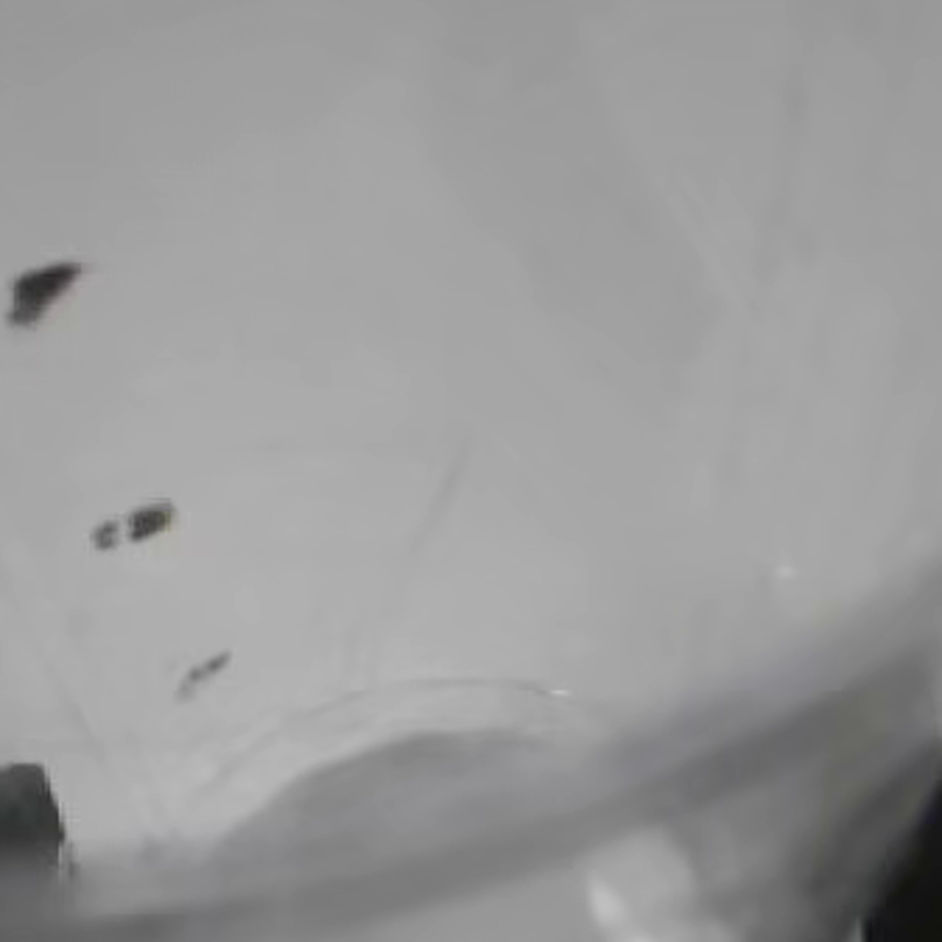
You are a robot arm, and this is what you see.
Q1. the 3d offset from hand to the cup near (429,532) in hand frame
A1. left by 0.4 cm, then up by 1.8 cm, then forward by 4.0 cm

